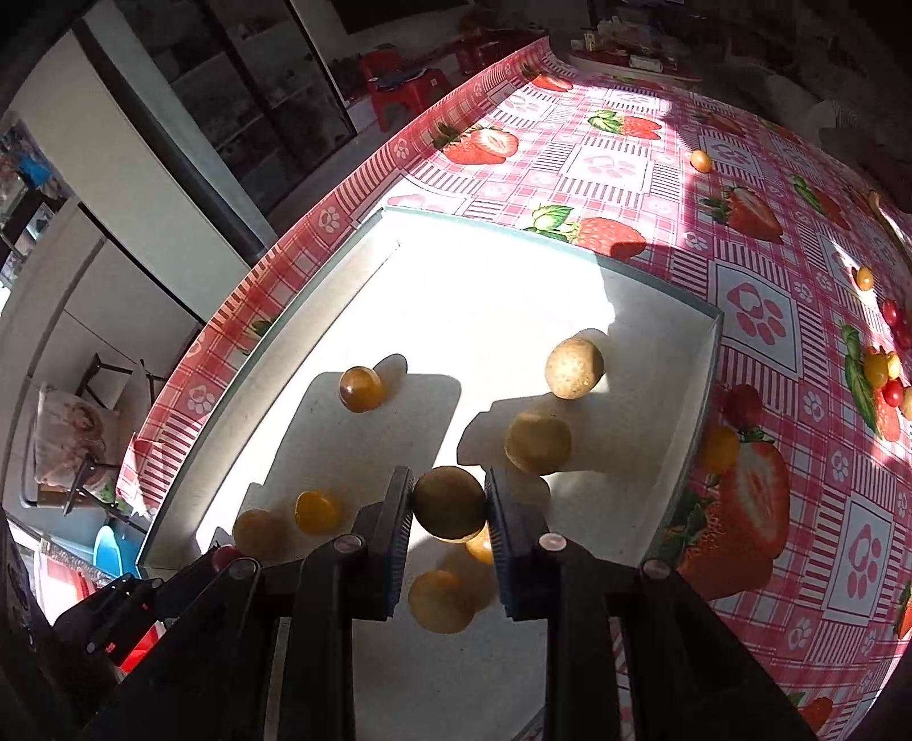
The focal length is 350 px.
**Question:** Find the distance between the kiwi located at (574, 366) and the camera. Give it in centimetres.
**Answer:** 14 centimetres or so.

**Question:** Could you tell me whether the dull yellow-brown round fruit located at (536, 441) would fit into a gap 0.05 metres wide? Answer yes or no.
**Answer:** yes

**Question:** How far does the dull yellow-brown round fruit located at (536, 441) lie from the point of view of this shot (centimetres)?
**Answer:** Its depth is about 13 centimetres.

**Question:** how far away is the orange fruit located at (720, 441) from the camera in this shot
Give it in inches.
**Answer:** Close to 4 inches.

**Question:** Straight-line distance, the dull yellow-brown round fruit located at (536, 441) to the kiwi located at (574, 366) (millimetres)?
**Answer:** ~37 millimetres

